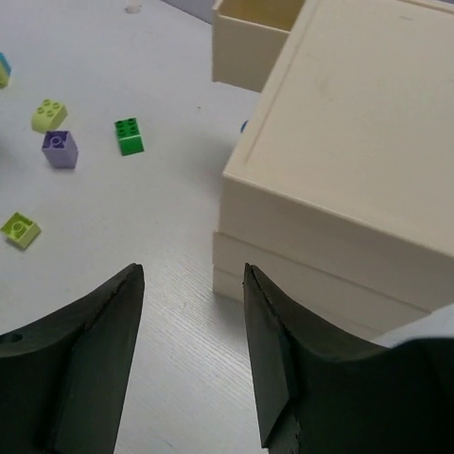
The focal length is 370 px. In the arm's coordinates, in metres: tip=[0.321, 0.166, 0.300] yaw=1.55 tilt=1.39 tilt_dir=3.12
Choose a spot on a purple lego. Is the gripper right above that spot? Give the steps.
Purple lego: pixel (60, 148)
Spot straight below the gripper: (199, 373)
Gap right in the picture: about -0.184 m
Gap up in the picture: about 0.262 m
Picture right, in the arm's axes = (cos(yaw), sin(yaw)) = (cos(1.55), sin(1.55)) = (0.021, 1.000)
Picture up, in the arm's axes = (-sin(yaw), cos(yaw)) = (-1.000, 0.021)
Move = gap right * picture right + gap up * picture up = -0.184 * (0.021, 1.000) + 0.262 * (-1.000, 0.021) = (-0.266, -0.178) m
Target = tip + move = (0.321, 0.166) + (-0.266, -0.178) = (0.055, -0.012) m
Length of the move = sqrt((-0.266)^2 + (-0.178)^2) = 0.320 m
Lined up (within 0.02 m)? 0.320 >= 0.02, so no
